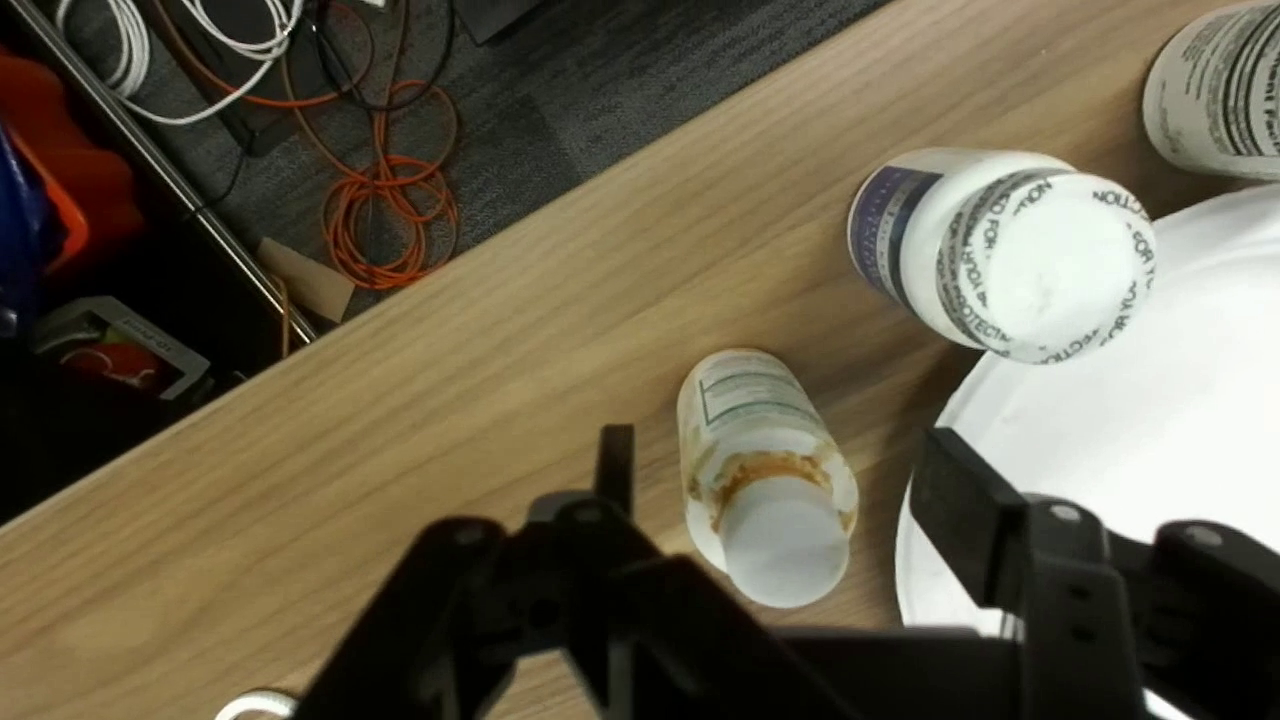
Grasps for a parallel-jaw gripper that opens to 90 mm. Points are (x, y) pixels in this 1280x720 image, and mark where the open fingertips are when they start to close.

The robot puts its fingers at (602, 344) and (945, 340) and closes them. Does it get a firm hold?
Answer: No

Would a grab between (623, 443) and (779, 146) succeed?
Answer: No

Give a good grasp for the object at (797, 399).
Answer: [[639, 513], [888, 445]]

